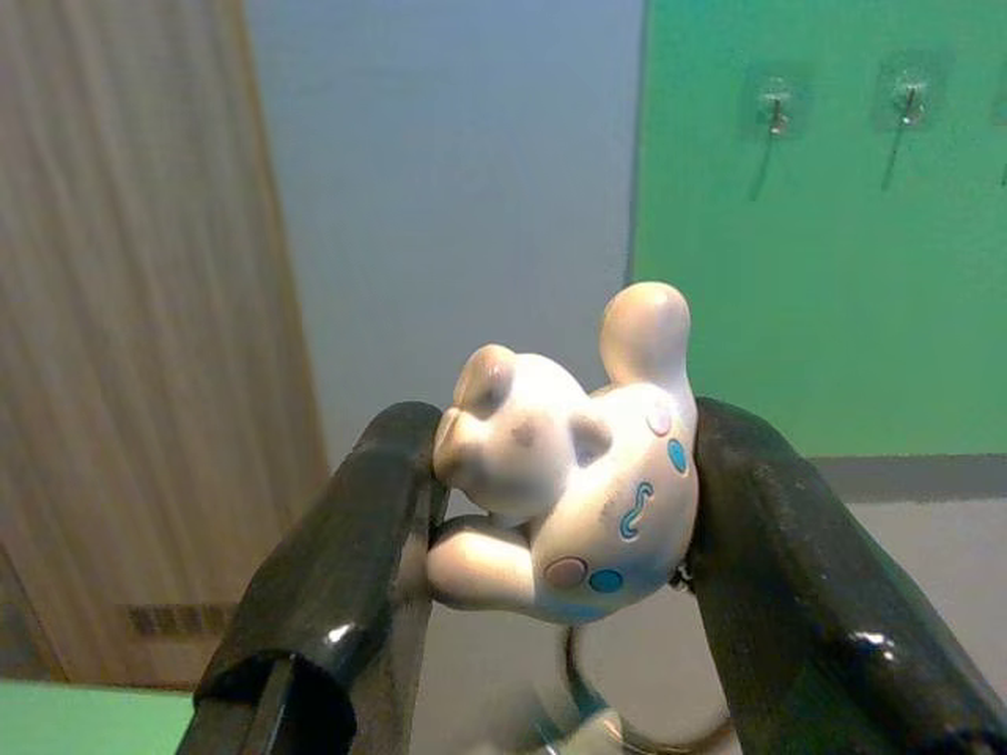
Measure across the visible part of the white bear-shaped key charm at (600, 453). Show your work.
Physical size ~ 3.3 cm
Opposite edges: (435, 444), (692, 458)
Size in the image = sqrt((692 - 435)**2 + (458 - 444)**2) = 257 px
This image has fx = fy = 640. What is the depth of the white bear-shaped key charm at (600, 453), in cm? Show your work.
Distance from the camera = focal length * physical size / size in the image = 640 * 3.3 / 257 = 8.2 cm
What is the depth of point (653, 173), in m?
0.474
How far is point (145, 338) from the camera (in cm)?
72.6
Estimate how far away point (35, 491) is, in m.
0.798
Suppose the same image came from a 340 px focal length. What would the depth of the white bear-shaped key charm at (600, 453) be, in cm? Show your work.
Distance from the camera = focal length * physical size / size in the image = 340 * 3.3 / 257 = 4.4 cm
